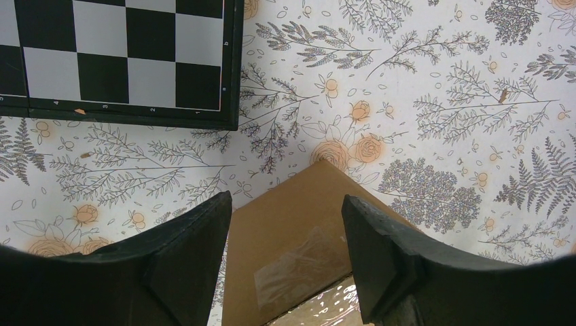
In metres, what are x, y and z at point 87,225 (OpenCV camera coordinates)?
(-0.188, 0.056, 0.269)

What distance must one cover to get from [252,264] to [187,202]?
13.0cm

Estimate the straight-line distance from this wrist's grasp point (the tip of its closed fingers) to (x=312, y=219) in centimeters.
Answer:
5.0

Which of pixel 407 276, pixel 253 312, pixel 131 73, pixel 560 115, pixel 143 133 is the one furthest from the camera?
pixel 560 115

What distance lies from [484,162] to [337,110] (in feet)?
0.589

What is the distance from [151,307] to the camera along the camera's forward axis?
6.9 centimetres

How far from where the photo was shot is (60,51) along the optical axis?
0.216 m

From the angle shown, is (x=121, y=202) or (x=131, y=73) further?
(x=121, y=202)

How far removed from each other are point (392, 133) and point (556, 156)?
206 millimetres

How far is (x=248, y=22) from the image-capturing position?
249 millimetres

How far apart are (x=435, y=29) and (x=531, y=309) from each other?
0.977 feet

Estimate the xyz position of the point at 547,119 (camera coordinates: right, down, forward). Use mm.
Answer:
(284, -51, 317)

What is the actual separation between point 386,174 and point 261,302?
205 millimetres

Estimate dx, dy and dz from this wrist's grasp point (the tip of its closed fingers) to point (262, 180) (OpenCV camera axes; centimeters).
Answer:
(-2.4, -0.5, 13.5)

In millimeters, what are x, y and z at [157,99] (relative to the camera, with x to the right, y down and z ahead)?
(-106, -54, 234)

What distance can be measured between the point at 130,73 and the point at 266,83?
0.110m

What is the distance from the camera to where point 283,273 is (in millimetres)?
155

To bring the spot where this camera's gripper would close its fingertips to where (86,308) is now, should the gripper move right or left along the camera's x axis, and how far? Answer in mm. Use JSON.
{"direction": "left", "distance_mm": 34}

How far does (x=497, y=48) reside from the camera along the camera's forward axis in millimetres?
289

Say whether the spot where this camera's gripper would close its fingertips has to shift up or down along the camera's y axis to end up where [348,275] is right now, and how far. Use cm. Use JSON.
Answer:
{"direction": "down", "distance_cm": 3.2}

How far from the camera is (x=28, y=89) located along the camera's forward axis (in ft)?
0.718

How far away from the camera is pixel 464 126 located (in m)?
0.303

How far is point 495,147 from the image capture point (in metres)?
0.315

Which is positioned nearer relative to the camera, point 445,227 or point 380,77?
point 380,77

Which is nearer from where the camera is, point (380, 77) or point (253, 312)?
point (253, 312)

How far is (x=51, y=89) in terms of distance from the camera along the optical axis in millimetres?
221

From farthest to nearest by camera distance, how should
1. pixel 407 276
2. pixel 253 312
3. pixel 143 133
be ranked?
pixel 143 133 → pixel 253 312 → pixel 407 276
